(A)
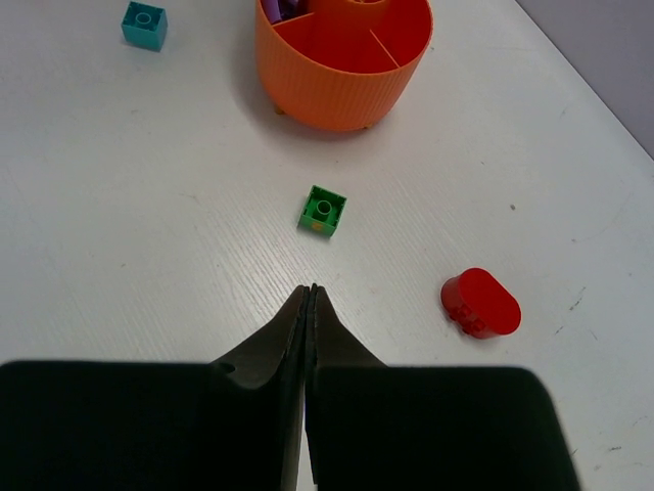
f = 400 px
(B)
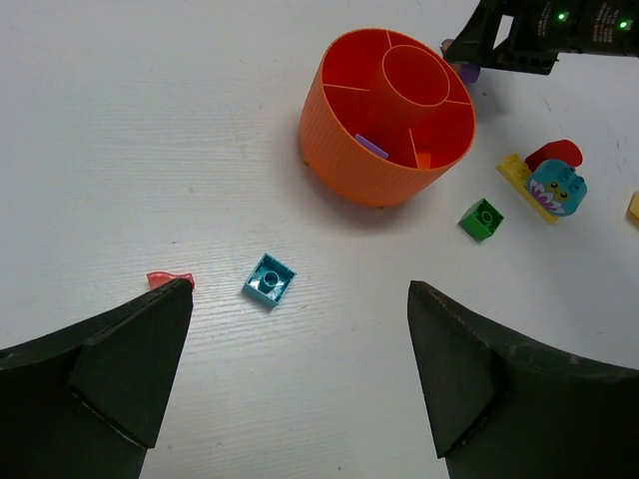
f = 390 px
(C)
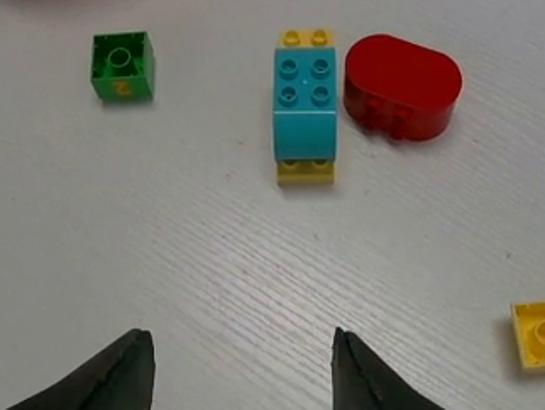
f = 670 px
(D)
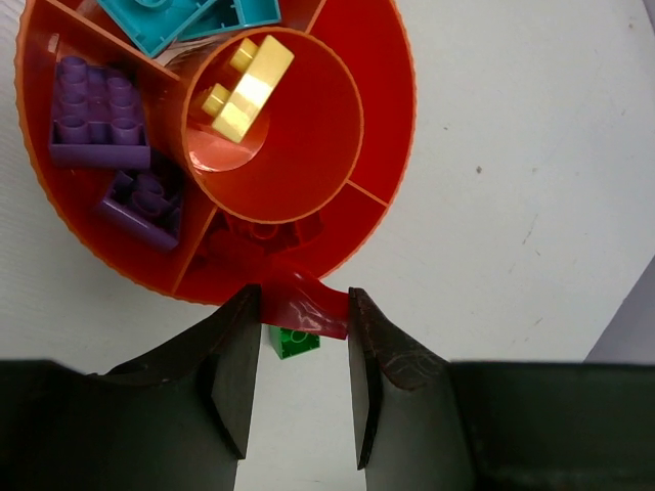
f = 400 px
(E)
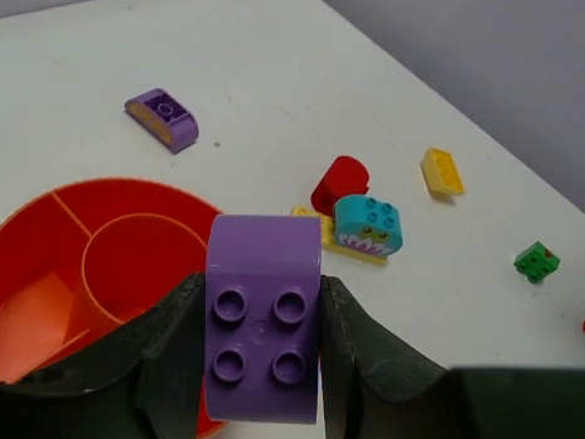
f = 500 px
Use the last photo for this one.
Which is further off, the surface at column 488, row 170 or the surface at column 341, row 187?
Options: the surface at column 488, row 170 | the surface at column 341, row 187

the surface at column 488, row 170

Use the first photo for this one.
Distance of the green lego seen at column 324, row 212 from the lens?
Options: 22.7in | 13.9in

13.9in

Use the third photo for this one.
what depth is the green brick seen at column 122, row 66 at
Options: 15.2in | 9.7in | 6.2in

15.2in

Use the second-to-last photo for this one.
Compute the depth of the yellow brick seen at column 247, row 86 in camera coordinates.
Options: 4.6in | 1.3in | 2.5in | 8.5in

4.6in

